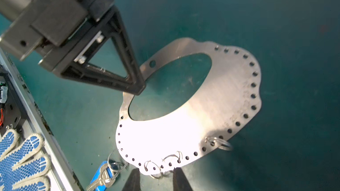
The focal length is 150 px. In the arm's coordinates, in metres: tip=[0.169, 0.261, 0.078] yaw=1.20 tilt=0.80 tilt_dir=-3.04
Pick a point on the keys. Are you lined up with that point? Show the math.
Keys: pixel (99, 182)
Where the gripper would land, going straight down: (180, 155)
Offset right in the image ≈ -0.103 m
Offset up in the image ≈ -0.035 m
Image right, in the arm's axes = (cos(yaw), sin(yaw)) = (cos(1.20), sin(1.20)) = (0.362, 0.932)
Image up, in the arm's axes = (-sin(yaw), cos(yaw)) = (-0.932, 0.362)
Move = offset right × image right + offset up × image up = -0.103 × (0.362, 0.932) + (-0.035) × (-0.932, 0.362) = (-0.005, -0.109) m
Target = tip + move = (0.169, 0.261) + (-0.005, -0.109) = (0.164, 0.152) m
Length of the move = √((-0.005)² + (-0.109)²) = 0.109 m
Lined up (within 0.02 m)? 0.109 ≥ 0.02, so no
